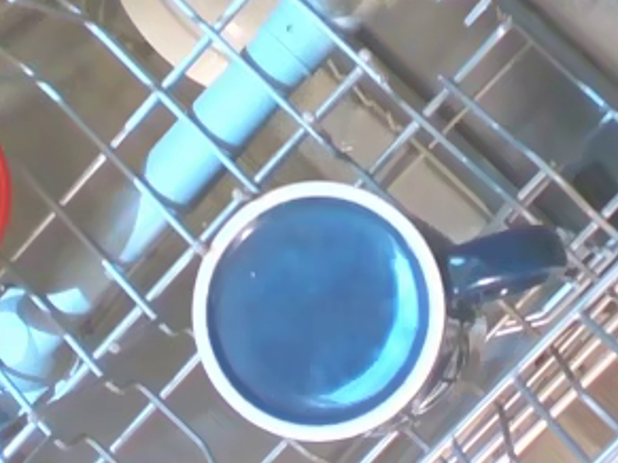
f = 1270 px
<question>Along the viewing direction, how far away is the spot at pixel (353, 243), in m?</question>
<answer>~0.416 m</answer>
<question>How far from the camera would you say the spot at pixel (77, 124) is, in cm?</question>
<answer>~52.7 cm</answer>
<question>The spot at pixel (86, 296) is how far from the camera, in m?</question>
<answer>~0.518 m</answer>
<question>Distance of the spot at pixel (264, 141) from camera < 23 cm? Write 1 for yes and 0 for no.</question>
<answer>0</answer>
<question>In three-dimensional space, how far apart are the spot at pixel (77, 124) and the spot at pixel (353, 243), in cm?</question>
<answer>~16.5 cm</answer>
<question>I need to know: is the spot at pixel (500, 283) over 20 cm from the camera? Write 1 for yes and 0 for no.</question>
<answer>1</answer>
